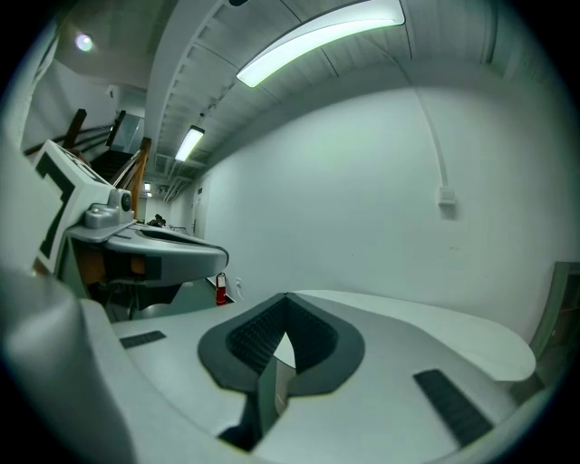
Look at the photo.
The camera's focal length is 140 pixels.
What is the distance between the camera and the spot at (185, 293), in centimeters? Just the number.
178.7
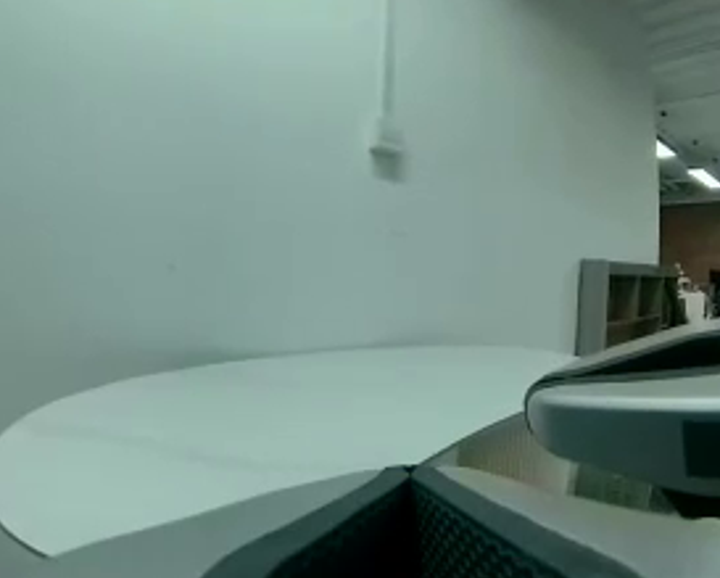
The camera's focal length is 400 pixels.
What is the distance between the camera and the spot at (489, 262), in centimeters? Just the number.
126.1
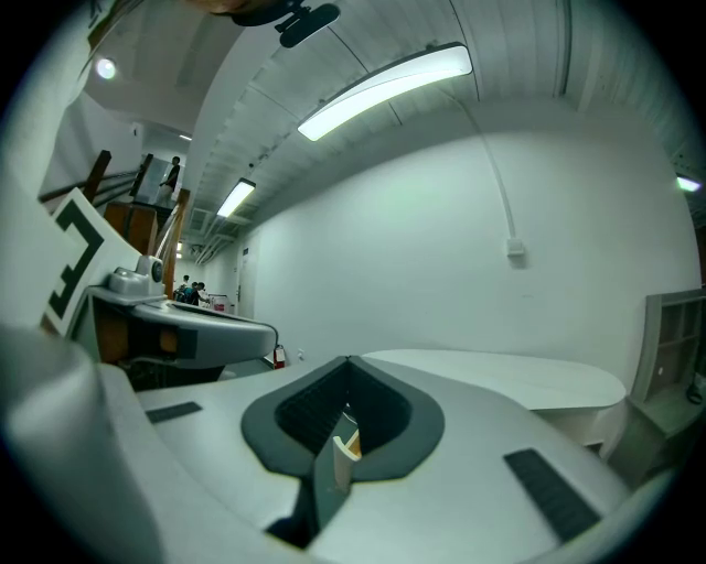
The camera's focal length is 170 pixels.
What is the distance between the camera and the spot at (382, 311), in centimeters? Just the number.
115.1
